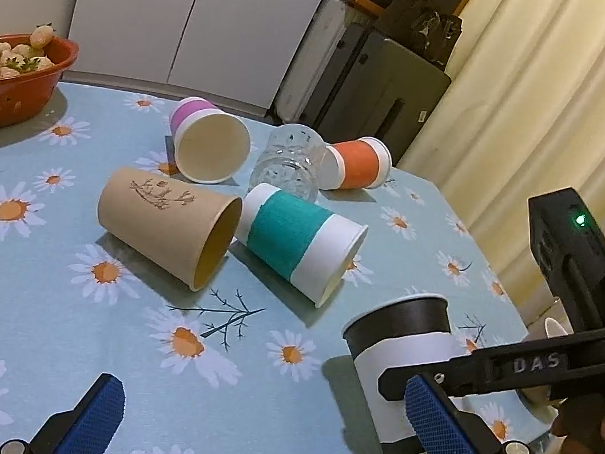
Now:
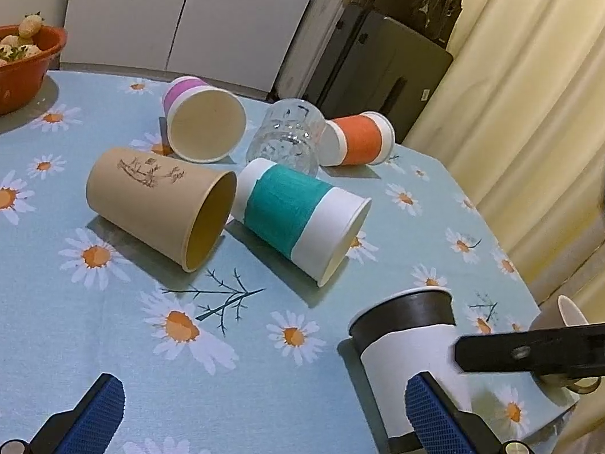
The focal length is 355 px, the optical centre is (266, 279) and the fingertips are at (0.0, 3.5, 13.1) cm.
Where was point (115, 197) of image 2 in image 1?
[125, 216]
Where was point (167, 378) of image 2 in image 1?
[173, 390]
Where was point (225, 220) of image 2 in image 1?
[229, 242]
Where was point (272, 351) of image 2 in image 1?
[271, 369]
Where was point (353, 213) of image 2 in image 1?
[350, 240]
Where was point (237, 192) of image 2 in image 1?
[242, 216]
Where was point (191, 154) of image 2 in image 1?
[196, 174]
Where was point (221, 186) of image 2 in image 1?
[228, 211]
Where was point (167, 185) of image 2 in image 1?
[178, 208]
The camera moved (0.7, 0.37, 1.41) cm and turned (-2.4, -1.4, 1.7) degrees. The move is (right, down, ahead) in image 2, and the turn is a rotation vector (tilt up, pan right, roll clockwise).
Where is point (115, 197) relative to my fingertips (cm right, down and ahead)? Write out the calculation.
In image 1: (125, 216)
Lens distortion: too large to triangulate
Estimated depth ≈ 20.5 cm
Right of the camera ≈ -9.6 cm
Down from the camera ≈ -5.2 cm
From the fingertips = (right, down, depth) − fingertips = (-9.6, -5.2, 20.5) − (0.0, 3.5, 13.1) = (-9.6, -8.7, 7.4) cm
Between the fingers? no
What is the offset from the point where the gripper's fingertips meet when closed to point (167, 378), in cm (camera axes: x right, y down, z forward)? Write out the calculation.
In image 1: (173, 390)
Lens distortion: small
With the camera's turn undone = (173, 390) rotated by (2.4, 1.4, -1.7) degrees = (186, 376)
Shift in x = 186 − 167 = 19 px
Pixels from centre = 186 − 266 = -80 px
Depth = (focal length × move right − pixels from centre × move ahead) ÷ shift = (355 × 0.7 − (-80) × 1.41) ÷ 19 = (248.5 − (-112.8)) ÷ 19 = 361.3 ÷ 19 = 19.0 cm
Right of the camera ≈ -5.6 cm
Down from the camera ≈ 5.6 cm
From the fingertips = (right, down, depth) − fingertips = (-5.6, 5.6, 19.0) − (0.0, 3.5, 13.1) = (-5.6, 2.1, 5.9) cm
Between the fingers? no
